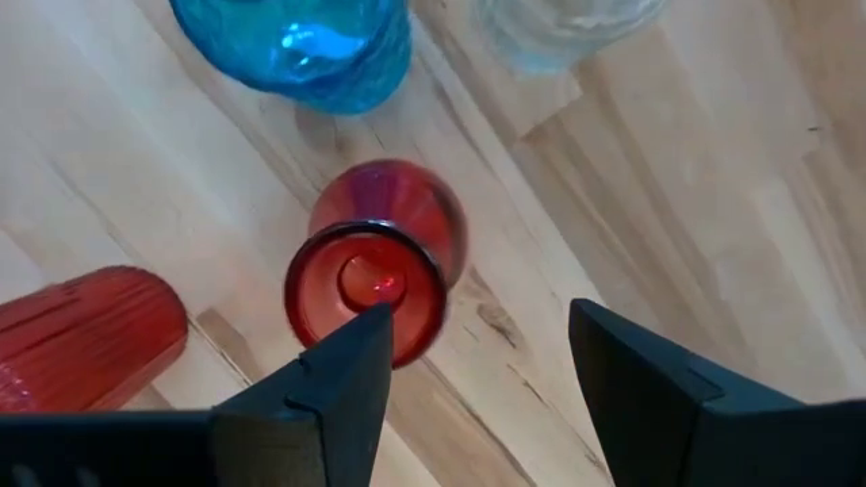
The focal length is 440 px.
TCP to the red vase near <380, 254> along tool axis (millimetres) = 13
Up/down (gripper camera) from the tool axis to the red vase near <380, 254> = up
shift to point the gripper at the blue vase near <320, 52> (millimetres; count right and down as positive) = -44, -63
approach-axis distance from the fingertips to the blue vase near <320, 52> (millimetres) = 33
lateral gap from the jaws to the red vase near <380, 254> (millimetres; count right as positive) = -27
